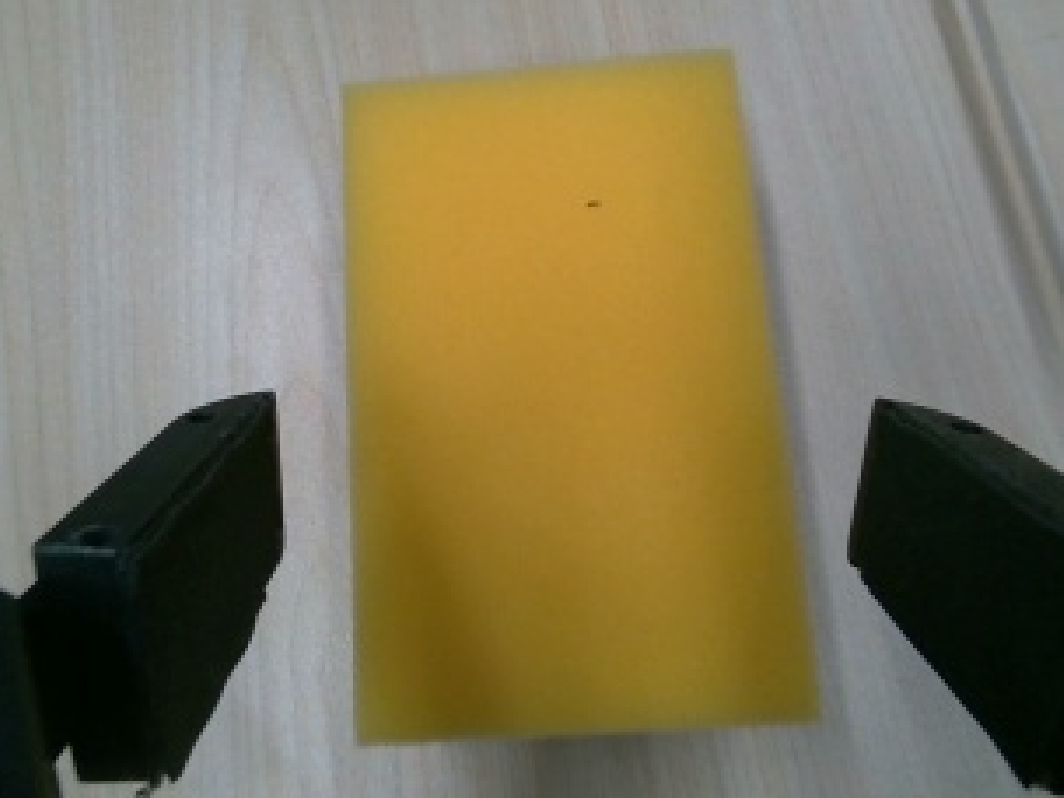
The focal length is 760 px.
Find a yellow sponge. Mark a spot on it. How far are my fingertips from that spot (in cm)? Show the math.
Where the fingertips would meet: at (552, 421), depth ≈ 11.2 cm
Yellow sponge: at (579, 579), depth ≈ 11.6 cm
Forward = object depth − fingertip depth = 11.6 − 11.2 = 0.4 cm
Right of the fingertips ≈ 0.4 cm
Down from the fingertips ≈ 2.4 cm
Straight-line distance = √(forward² + right² + down²) = √(0.4² + 0.4² + 2.4²) = 2.5 cm
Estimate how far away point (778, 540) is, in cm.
11.5
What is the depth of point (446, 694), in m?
0.114
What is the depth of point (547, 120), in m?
0.130
